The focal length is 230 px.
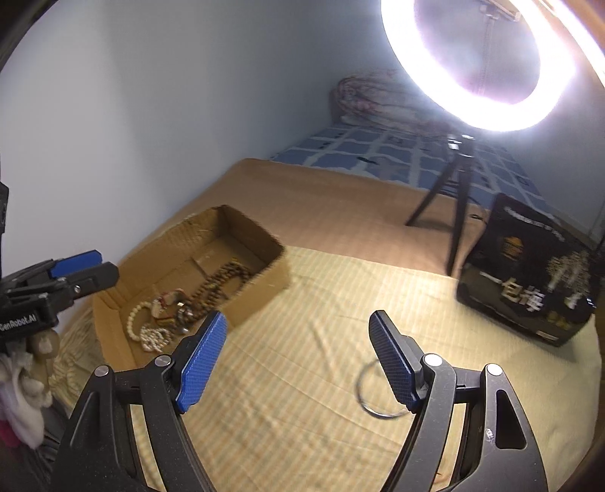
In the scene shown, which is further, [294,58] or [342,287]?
[294,58]

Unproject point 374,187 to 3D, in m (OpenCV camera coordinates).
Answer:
(0.172, -0.142, 0.487)

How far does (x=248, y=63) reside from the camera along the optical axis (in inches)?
19.50

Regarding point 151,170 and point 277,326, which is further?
point 151,170

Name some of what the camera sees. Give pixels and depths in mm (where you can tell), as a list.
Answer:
- box (261,299): 273 mm
- bangle (358,386)

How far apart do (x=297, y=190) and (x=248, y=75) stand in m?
0.397

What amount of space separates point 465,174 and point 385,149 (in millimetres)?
525

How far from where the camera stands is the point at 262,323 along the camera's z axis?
27.2 cm

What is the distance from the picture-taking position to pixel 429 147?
29.24 inches

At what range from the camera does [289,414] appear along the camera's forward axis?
0.621 ft

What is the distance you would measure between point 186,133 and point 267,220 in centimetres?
29.3

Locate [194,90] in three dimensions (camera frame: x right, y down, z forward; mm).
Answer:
(-240, -373, 407)

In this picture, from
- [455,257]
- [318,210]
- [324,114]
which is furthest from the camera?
[324,114]

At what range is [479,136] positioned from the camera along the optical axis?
0.709m

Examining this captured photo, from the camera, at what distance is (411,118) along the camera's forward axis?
82.6 cm

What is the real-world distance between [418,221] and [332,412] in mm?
356

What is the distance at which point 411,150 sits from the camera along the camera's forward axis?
708 mm

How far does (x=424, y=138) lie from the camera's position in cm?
82.7
